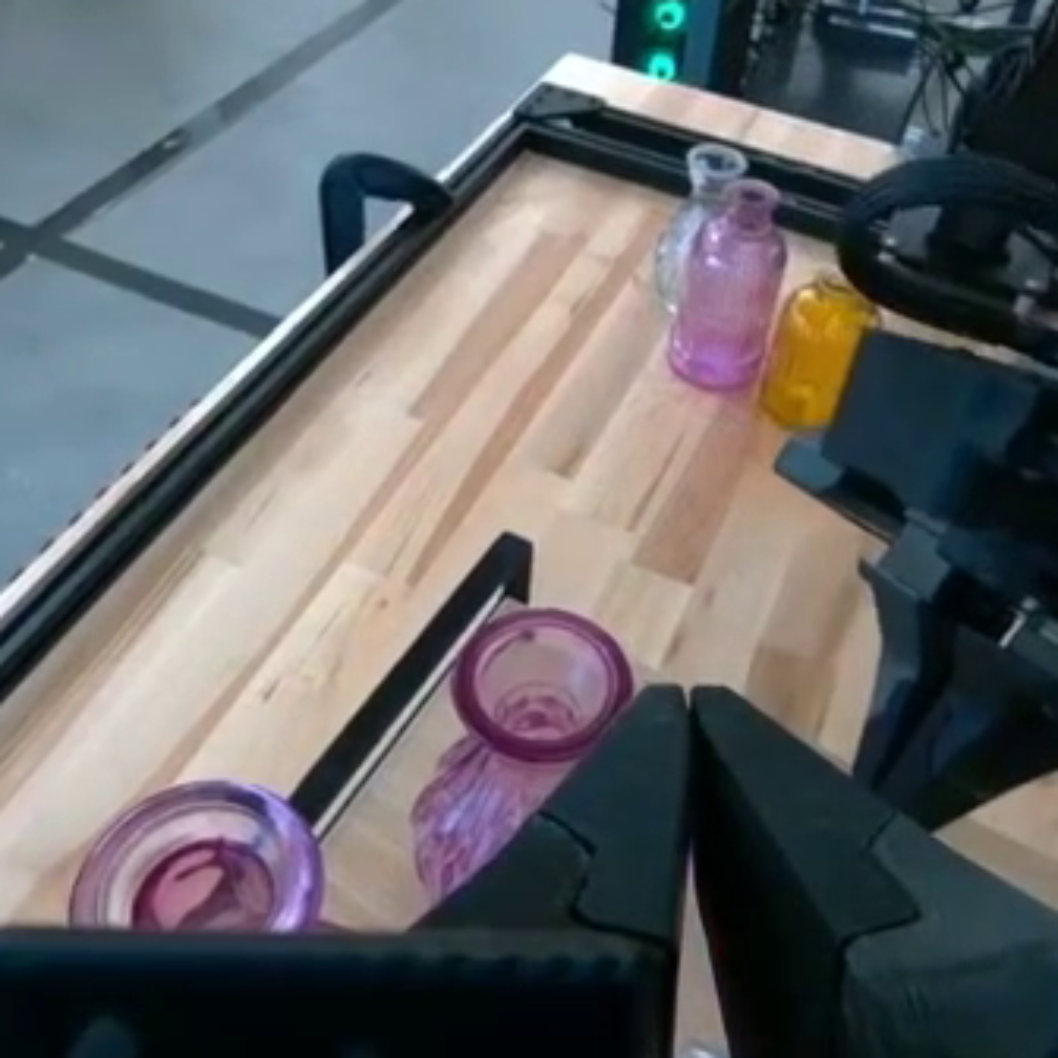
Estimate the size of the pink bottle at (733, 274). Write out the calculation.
Real size: about 13.2 cm
Opposite edges: (708, 389), (755, 180)
Apparent size = sqrt((755 - 708)^2 + (389 - 180)^2) = 214 px
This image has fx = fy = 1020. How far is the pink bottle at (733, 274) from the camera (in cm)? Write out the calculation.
Distance from the camera = focal length * real size / apparent size = 1020 * 13.2 / 214 = 62.9 cm
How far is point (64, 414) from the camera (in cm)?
179.2
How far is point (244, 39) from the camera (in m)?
2.77
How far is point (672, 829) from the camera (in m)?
0.07
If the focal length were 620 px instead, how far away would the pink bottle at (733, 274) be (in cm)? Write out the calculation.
Distance from the camera = focal length * real size / apparent size = 620 * 13.2 / 214 = 38.2 cm
